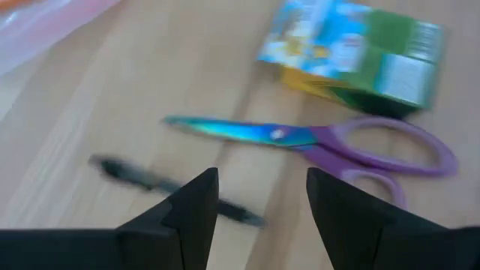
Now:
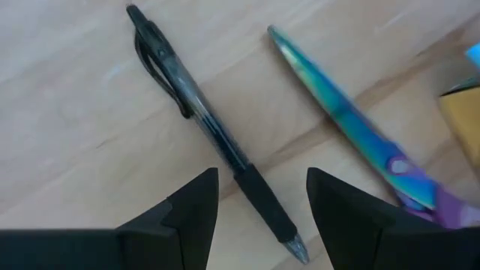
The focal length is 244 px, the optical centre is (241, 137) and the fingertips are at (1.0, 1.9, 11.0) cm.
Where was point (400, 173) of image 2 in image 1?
[280, 136]
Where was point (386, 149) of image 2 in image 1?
[264, 129]
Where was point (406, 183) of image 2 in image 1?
[291, 139]
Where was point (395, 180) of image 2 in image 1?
[282, 142]
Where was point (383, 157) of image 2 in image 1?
[265, 135]
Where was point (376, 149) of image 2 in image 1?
[257, 133]
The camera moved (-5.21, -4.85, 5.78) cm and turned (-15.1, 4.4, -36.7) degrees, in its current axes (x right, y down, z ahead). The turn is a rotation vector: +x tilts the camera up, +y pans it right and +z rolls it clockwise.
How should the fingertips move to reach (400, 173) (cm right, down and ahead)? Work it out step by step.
In image 1: (280, 136)
Lens distortion: small
Corrected for the turn = (280, 136) rotated by (15.1, -4.4, 36.7) degrees = (276, 93)
Shift in x = 276 - 400 = -124 px
Pixels from centre = 276 - 241 = 35 px
Depth = (focal length * move right - pixels from centre * move ahead) / shift = (244 * (-5.21) - 35 * 5.78) / (-124) = (-1271.24 - 202.3) / (-124) = -1473.54 / (-124) = 11.9 cm
Right of the camera ≈ 7.9 cm
Down from the camera ≈ 1.8 cm
From the fingertips = (right, down, depth) - fingertips = (7.9, 1.8, 11.9) - (1.0, 1.9, 11.0) = (6.9, -0.1, 0.9) cm
Between the fingers? no
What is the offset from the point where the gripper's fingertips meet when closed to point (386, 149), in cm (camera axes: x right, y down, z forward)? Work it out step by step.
In image 1: (264, 129)
Lens distortion: small
Corrected for the turn = (264, 129) rotated by (15.1, -4.4, 36.7) degrees = (267, 77)
Shift in x = 267 - 386 = -119 px
Pixels from centre = 267 - 241 = 26 px
Depth = (focal length * move right - pixels from centre * move ahead) / shift = (244 * (-5.21) - 26 * 5.78) / (-119) = (-1271.24 - 150.28) / (-119) = -1421.52 / (-119) = 11.9 cm
Right of the camera = (x - centre x) * depth / focal length = (386 - 241) * 11.9 / 244 = 7.1 cm
Down from the camera = (y - centre y) * depth / focal length = (149 - 137) * 11.9 / 244 = 0.6 cm
From the fingertips = (right, down, depth) - fingertips = (7.1, 0.6, 11.9) - (1.0, 1.9, 11.0) = (6.1, -1.3, 0.9) cm
Between the fingers? no
